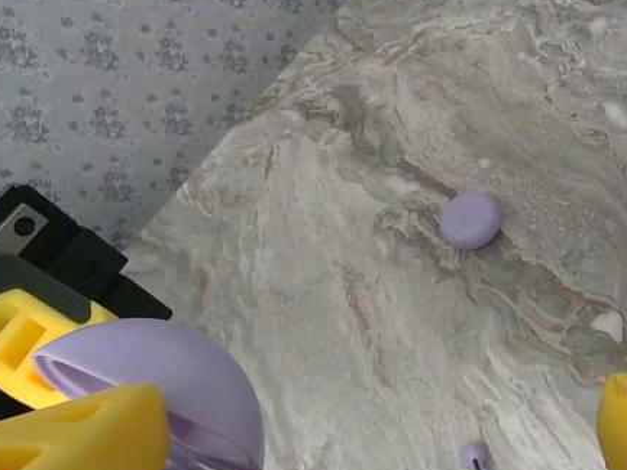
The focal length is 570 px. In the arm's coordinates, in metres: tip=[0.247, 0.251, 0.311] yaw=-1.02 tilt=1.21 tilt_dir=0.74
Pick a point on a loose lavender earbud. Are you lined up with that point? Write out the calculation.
Loose lavender earbud: at (475, 467)
Spot straight below the gripper: below the image
Offset right in the image ≈ -0.078 m
Offset up in the image ≈ 0.063 m
Image right, in the arm's axes = (cos(yaw), sin(yaw)) = (cos(-1.02), sin(-1.02)) = (0.523, -0.852)
Image up, in the arm's axes = (-sin(yaw), cos(yaw)) = (0.852, 0.523)
Move = offset right × image right + offset up × image up = -0.078 × (0.523, -0.852) + 0.063 × (0.852, 0.523) = (0.013, 0.099) m
Goal = tip + move = (0.247, 0.251) + (0.013, 0.099) = (0.260, 0.350) m
Distance to move = √(0.013² + 0.099²) = 0.100 m
Lined up (within 0.02 m)? 0.100 ≥ 0.02, so no
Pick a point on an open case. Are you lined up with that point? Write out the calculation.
Open case: at (194, 373)
Spot straight below the gripper: below the image
Offset right in the image ≈ -0.029 m
Offset up in the image ≈ 0.005 m
Image right, in the arm's axes = (cos(yaw), sin(yaw)) = (cos(-1.02), sin(-1.02)) = (0.523, -0.852)
Image up, in the arm's axes = (-sin(yaw), cos(yaw)) = (0.852, 0.523)
Move = offset right × image right + offset up × image up = -0.029 × (0.523, -0.852) + 0.005 × (0.852, 0.523) = (-0.011, 0.027) m
Goal = tip + move = (0.247, 0.251) + (-0.011, 0.027) = (0.236, 0.278) m
Distance to move = √((-0.011)² + 0.027²) = 0.029 m
Lined up (within 0.02 m)? 0.029 ≥ 0.02, so no
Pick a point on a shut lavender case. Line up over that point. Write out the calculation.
Shut lavender case: at (471, 220)
Spot straight below the gripper: below the image
Offset right in the image ≈ -0.054 m
Offset up in the image ≈ 0.240 m
Image right, in the arm's axes = (cos(yaw), sin(yaw)) = (cos(-1.02), sin(-1.02)) = (0.523, -0.852)
Image up, in the arm's axes = (-sin(yaw), cos(yaw)) = (0.852, 0.523)
Move = offset right × image right + offset up × image up = -0.054 × (0.523, -0.852) + 0.240 × (0.852, 0.523) = (0.176, 0.172) m
Goal = tip + move = (0.247, 0.251) + (0.176, 0.172) = (0.423, 0.423) m
Distance to move = √(0.176² + 0.172²) = 0.246 m
Already lined up (within 0.02 m)? 0.246 ≥ 0.02, so no
